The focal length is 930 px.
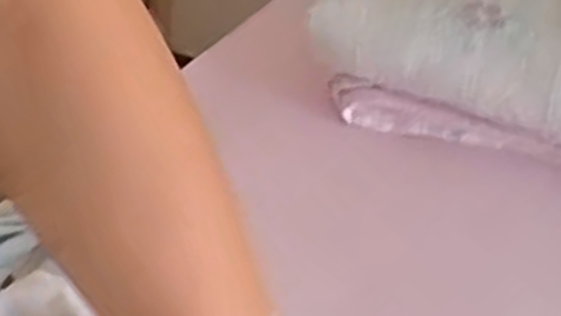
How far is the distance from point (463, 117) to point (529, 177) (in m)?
0.08

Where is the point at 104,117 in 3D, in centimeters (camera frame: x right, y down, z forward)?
(-5.9, -1.3, 31.7)

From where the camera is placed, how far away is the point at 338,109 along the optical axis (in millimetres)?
863

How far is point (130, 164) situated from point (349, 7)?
563 millimetres

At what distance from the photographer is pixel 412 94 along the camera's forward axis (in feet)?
2.71

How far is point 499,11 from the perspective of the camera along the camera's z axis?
0.83 meters

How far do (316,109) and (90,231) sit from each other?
579 mm

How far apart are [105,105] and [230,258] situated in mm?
68

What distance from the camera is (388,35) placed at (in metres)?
0.83

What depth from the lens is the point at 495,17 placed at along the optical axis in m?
0.82

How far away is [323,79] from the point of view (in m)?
0.88

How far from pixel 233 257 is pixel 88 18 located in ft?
0.31

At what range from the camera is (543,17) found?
2.644 feet

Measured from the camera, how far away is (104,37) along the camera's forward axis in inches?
12.24

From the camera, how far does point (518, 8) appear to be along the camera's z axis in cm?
82.7

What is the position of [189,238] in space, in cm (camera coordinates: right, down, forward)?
(-3.1, 2.8, 32.2)

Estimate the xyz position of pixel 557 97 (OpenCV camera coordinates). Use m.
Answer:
(0.238, -0.052, 0.789)
